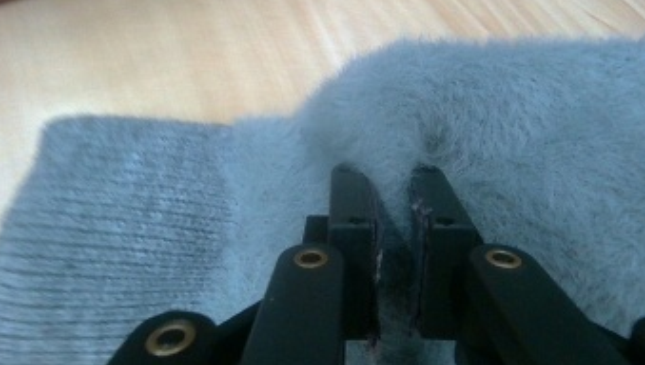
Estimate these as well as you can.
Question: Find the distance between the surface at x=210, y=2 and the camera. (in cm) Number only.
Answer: 19.4

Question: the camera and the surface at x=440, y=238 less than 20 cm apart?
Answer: yes

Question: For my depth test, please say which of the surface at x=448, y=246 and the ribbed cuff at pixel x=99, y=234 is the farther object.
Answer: ribbed cuff at pixel x=99, y=234

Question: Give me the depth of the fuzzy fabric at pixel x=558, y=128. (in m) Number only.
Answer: 0.095

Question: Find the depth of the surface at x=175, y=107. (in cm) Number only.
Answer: 17.1

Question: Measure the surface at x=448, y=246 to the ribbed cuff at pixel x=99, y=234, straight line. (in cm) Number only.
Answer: 8.3

